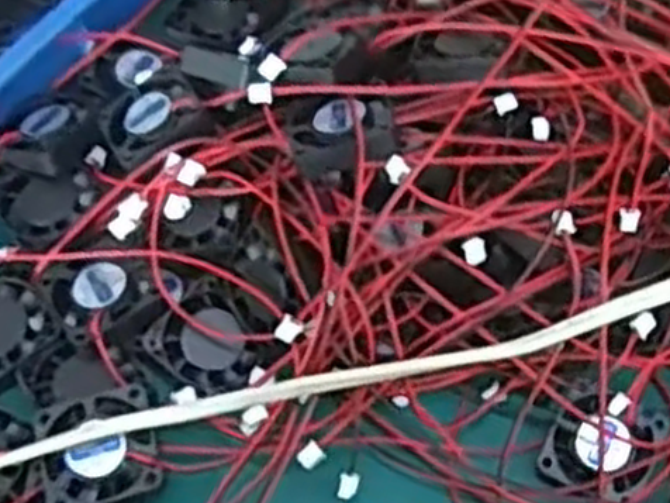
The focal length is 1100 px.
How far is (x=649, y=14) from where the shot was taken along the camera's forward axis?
474mm

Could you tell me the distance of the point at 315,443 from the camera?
0.398 m

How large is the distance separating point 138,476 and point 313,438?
64mm

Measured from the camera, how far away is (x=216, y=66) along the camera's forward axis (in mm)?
476

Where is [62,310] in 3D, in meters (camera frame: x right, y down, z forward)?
(-0.106, 0.023, 0.451)

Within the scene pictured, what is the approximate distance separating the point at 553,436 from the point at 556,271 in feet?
0.211

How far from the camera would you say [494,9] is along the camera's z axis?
472 mm

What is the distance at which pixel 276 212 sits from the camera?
410 mm

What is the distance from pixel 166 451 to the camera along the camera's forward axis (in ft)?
1.366

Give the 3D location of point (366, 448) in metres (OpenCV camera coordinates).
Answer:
(0.013, 0.073, 0.411)

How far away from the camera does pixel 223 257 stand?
0.432 m

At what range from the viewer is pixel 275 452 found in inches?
15.49

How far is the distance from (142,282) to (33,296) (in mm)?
46

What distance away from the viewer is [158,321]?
1.420ft

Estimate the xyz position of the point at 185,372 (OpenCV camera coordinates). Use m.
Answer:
(-0.056, 0.046, 0.435)
